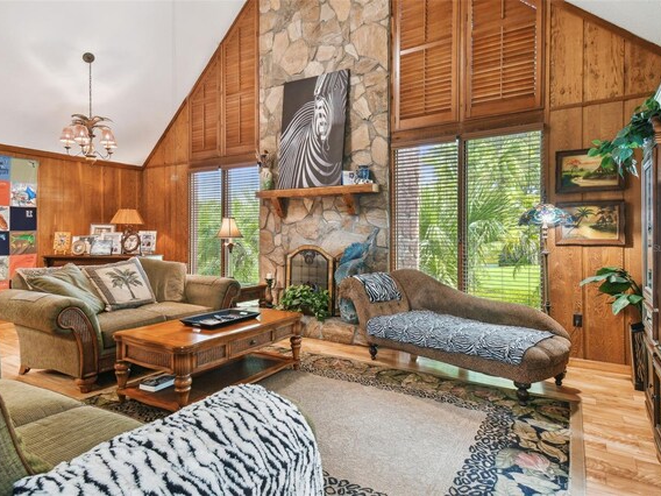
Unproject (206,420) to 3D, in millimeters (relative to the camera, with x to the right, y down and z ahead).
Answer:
(-325, 452, 1079)

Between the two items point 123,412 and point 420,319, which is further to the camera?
point 420,319

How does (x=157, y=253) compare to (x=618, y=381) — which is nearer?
(x=618, y=381)

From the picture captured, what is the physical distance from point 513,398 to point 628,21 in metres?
3.15

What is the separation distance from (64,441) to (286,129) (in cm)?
467

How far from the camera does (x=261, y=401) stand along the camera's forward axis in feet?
4.16

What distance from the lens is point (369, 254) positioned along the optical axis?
4.84 m

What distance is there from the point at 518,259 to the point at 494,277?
0.97ft

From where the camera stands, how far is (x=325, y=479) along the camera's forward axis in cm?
194

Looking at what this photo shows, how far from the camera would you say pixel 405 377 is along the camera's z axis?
3357 mm

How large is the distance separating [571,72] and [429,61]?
1419mm

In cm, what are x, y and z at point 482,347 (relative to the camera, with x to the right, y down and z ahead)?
(108, 71, 299)

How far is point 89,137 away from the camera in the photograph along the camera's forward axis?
4.53 m

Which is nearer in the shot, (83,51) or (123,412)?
(123,412)

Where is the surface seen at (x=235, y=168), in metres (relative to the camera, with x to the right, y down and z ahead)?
(-1.43, -1.20, 6.20)

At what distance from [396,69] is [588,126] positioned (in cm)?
210

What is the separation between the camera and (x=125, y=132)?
21.2 feet

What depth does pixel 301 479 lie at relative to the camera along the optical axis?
3.79 feet

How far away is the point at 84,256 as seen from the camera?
228 inches

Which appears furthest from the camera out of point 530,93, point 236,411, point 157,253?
point 157,253

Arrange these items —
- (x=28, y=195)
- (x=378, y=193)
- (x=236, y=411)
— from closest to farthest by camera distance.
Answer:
(x=236, y=411), (x=378, y=193), (x=28, y=195)

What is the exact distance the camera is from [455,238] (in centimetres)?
445

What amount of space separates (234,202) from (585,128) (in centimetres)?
448
